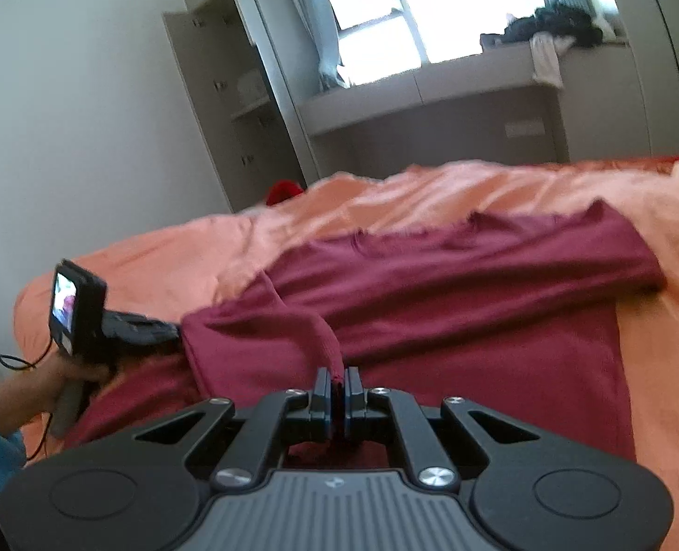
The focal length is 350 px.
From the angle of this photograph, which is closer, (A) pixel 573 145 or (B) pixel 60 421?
(B) pixel 60 421

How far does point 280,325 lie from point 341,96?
1.765 metres

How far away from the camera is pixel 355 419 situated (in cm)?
9.0

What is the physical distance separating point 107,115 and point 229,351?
1.834 metres

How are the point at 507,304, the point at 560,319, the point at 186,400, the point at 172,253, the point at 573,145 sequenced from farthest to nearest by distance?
the point at 573,145 → the point at 172,253 → the point at 186,400 → the point at 507,304 → the point at 560,319

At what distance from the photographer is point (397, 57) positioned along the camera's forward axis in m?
2.027

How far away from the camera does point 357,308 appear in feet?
0.848

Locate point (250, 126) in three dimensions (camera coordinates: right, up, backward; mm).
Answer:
(-611, 1042, -2196)

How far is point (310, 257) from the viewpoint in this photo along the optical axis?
47.9cm

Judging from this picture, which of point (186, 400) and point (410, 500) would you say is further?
point (186, 400)

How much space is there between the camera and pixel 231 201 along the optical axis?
6.792ft

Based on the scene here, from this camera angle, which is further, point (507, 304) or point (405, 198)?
point (405, 198)

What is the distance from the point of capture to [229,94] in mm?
2033

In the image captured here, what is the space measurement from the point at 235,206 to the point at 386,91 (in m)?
1.149

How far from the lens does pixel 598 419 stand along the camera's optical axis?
0.101 metres

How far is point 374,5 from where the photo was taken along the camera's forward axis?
6.064 feet

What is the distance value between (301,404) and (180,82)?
2.257 m

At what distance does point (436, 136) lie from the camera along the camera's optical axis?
202.6cm

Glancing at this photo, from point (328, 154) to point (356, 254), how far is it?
1725 millimetres

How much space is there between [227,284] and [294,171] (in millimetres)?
2168

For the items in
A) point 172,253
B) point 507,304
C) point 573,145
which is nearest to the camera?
point 507,304

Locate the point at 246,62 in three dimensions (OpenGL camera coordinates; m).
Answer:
(-0.673, 1.579, -2.130)

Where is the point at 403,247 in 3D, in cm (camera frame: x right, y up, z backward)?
(7.5, 3.3, -40.3)
